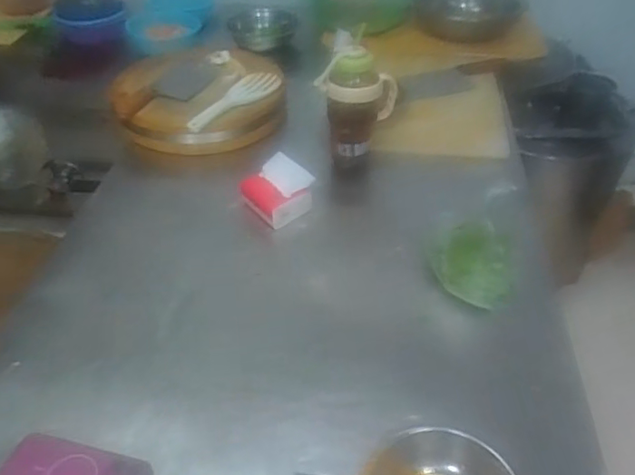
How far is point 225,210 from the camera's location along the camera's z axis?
103.3cm

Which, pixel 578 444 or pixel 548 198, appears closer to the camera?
pixel 578 444

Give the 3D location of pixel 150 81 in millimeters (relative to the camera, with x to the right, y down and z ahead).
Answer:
(-359, -335, 1204)

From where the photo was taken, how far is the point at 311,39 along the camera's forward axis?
1.517m

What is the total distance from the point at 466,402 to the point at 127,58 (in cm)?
118.1

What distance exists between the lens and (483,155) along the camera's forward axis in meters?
1.134

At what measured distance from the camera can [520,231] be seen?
839mm

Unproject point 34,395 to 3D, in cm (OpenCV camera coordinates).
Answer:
(-35.8, 20.1, 71.2)

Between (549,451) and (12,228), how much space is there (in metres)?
1.932

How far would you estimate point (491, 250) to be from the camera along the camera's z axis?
796 millimetres

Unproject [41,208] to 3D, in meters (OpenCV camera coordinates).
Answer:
(-0.950, -0.098, 1.932)

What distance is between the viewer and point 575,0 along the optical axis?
209.0cm

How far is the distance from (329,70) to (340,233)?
0.290 meters

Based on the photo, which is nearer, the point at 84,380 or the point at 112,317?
the point at 84,380

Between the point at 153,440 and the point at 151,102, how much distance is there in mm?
709

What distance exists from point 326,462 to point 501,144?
30.05 inches

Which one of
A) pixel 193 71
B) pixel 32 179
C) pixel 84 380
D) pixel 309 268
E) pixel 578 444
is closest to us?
pixel 578 444

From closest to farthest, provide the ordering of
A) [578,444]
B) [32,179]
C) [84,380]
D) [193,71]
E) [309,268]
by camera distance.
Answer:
[578,444] → [84,380] → [309,268] → [193,71] → [32,179]

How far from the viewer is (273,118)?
1.188m

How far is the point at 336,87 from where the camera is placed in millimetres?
1000

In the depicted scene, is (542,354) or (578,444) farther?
(542,354)

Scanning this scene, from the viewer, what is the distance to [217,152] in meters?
1.147

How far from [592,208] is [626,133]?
230mm
